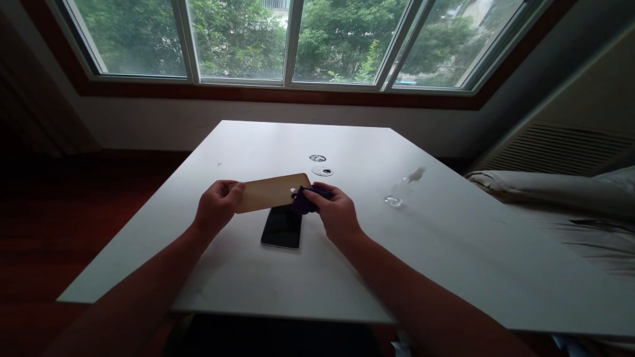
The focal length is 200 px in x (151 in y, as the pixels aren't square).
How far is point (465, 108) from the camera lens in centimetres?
230.6

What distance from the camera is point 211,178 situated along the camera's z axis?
52.4 cm

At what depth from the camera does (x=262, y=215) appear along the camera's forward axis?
0.432 metres

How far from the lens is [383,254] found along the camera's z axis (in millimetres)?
355

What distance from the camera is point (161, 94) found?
1488 mm

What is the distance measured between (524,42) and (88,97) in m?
3.354

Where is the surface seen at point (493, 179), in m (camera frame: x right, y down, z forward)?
(0.989, 0.004, 1.465)

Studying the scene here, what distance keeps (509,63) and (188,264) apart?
2576 mm

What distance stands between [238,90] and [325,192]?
5.994ft

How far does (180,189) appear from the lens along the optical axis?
0.461 metres

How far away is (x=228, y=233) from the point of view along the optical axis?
384 millimetres

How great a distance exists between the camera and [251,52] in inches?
216.15

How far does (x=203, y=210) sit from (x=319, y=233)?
242 mm

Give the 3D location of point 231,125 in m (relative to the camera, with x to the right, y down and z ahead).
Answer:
(-0.442, -0.362, 0.925)

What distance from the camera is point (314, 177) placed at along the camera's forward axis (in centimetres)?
60.9

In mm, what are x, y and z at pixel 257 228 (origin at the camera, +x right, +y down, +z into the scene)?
(-127, 140, 407)
